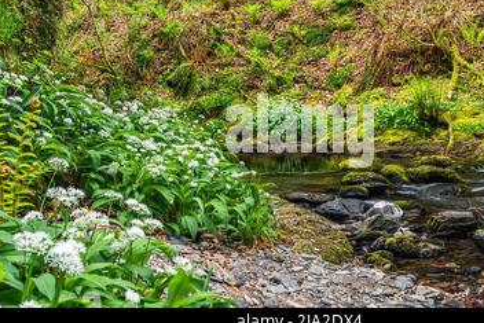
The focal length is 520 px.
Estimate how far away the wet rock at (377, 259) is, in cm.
580.1
